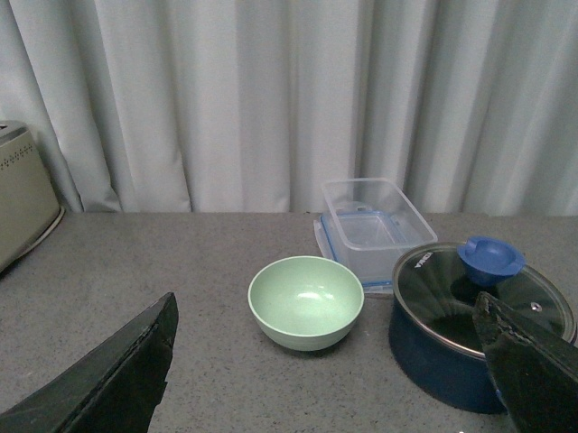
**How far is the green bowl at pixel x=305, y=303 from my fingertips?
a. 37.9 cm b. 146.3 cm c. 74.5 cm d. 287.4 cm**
a

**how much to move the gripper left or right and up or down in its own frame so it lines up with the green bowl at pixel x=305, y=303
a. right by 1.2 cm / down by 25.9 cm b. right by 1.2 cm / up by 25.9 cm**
a

